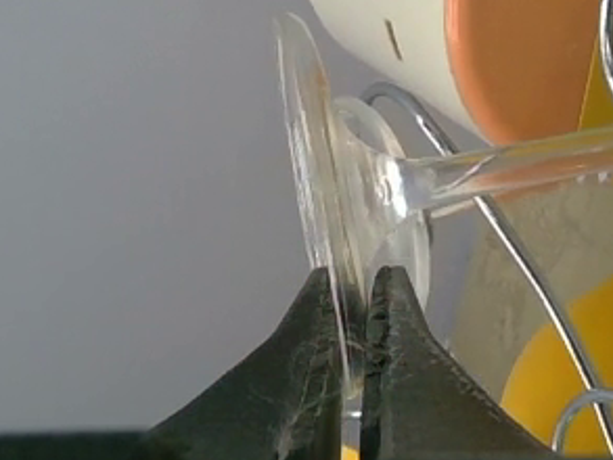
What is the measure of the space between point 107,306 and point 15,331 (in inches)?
2.63

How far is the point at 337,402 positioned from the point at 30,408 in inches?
25.49

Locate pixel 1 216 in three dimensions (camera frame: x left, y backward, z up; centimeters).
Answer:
(20.8, -59.0, 1.1)

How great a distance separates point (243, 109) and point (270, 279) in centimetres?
16.5

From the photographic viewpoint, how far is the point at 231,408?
0.286ft

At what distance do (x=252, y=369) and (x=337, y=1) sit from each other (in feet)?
1.189

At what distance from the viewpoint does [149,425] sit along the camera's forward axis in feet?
2.453

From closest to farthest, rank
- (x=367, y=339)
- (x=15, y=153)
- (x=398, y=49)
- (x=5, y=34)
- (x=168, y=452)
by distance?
(x=168, y=452) < (x=367, y=339) < (x=398, y=49) < (x=5, y=34) < (x=15, y=153)

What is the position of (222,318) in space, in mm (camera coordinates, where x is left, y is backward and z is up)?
(69, -715, -74)

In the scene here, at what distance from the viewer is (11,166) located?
572 millimetres

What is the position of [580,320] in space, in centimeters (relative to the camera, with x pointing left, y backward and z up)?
(-10.5, -30.5, -3.5)

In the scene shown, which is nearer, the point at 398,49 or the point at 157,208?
the point at 398,49

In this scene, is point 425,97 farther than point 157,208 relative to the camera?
No

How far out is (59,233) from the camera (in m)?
0.614

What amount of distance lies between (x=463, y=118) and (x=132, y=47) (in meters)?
0.273

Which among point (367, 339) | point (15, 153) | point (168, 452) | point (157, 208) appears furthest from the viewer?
point (157, 208)

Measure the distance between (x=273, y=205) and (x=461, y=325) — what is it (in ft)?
0.848

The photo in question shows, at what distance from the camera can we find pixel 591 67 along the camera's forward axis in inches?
14.08

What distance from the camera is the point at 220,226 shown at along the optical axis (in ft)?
2.175

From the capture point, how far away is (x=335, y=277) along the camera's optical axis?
136mm

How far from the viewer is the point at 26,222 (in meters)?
0.599

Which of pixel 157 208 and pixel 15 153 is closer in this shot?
pixel 15 153

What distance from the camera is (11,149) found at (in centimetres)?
56.6
